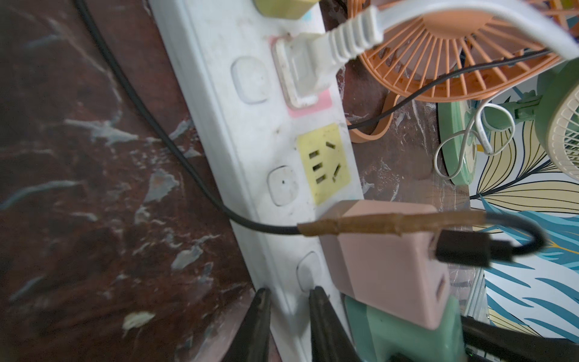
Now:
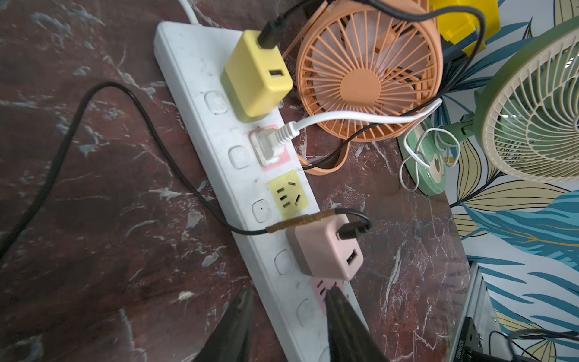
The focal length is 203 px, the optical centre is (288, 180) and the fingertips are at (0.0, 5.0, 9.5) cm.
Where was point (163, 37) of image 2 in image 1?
out of view
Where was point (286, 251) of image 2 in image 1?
[315, 254]
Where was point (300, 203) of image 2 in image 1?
[340, 179]
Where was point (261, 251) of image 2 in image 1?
[278, 256]
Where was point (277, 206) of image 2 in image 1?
[308, 181]
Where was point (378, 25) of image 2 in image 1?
out of view
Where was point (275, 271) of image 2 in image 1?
[295, 285]
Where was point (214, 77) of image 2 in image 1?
out of view
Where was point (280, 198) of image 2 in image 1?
[312, 168]
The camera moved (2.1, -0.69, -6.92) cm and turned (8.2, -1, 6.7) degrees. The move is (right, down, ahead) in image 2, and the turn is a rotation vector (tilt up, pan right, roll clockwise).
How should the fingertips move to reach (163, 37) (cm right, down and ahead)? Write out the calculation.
In image 1: out of view, so can't triangulate
Estimated depth ≈ 14.0 cm
Right of the camera ≈ -8.6 cm
Down from the camera ≈ -9.2 cm
From the fingertips = (right, down, depth) - fingertips = (-8.6, -9.2, 14.0) - (0.0, 5.0, 9.5) = (-8.6, -14.2, 4.5) cm
Between the fingers? no
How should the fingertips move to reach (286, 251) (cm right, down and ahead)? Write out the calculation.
In image 1: (315, 254)
Lens distortion: small
Without the rotation = (315, 254) rotated by (-8.2, 1, -6.7) degrees = (331, 285)
Parallax in x = 331 - 286 = 45 px
Pixels from centre = 331 - 288 = 43 px
Depth = (focal length × move right - pixels from centre × move ahead) / parallax = (203 × 2.1 - 43 × (-6.92)) / 45 = (426.3 - (-297.56)) / 45 = 723.86 / 45 = 16.1 cm
Right of the camera ≈ -0.1 cm
Down from the camera ≈ 5.3 cm
From the fingertips = (right, down, depth) - fingertips = (-0.1, 5.3, 16.1) - (0.0, 5.0, 9.5) = (-0.1, 0.3, 6.6) cm
Between the fingers? no
